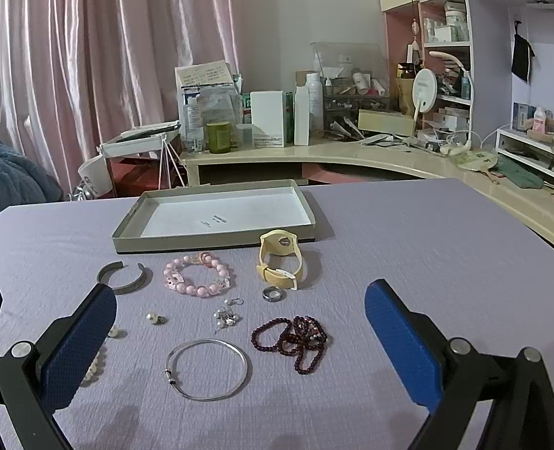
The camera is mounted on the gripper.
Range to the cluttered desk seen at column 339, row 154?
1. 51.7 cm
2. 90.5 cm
2
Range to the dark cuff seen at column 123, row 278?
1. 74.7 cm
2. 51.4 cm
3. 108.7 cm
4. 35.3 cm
4
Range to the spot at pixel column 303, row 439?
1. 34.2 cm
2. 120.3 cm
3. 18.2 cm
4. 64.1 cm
3
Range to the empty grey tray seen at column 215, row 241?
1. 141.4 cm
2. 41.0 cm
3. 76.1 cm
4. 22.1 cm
2
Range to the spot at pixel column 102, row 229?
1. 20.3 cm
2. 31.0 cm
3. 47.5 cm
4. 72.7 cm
3
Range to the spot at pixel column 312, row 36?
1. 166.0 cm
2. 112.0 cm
2
